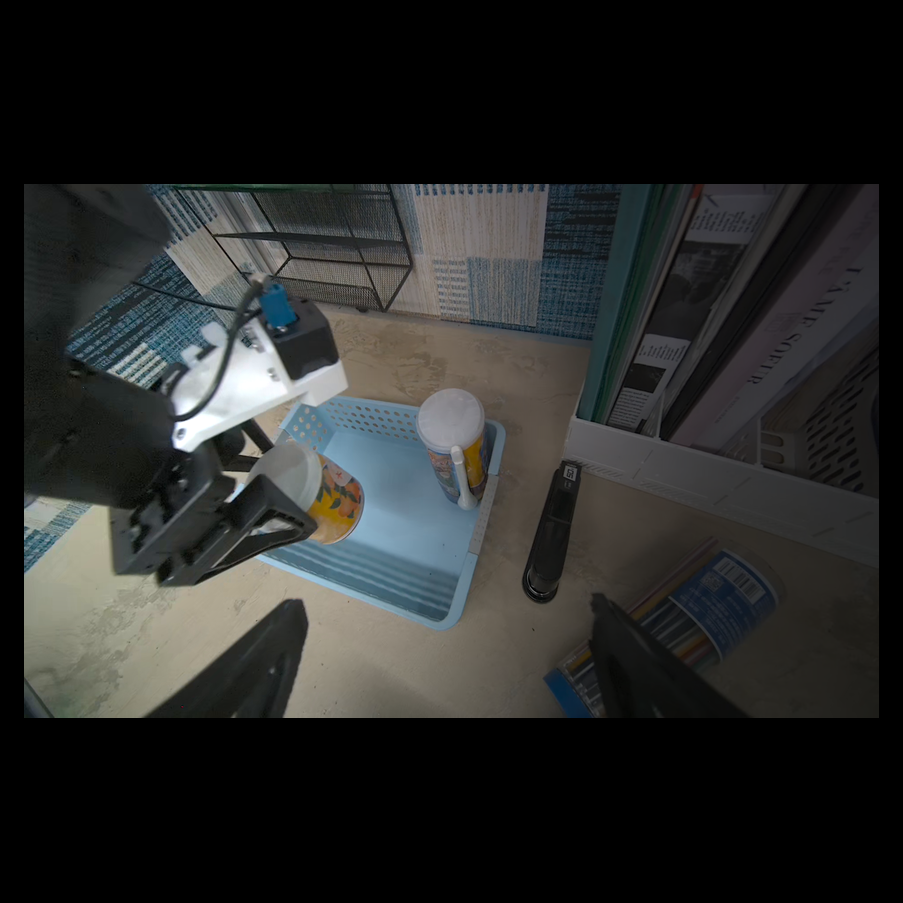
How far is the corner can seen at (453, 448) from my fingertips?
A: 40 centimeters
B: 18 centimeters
B
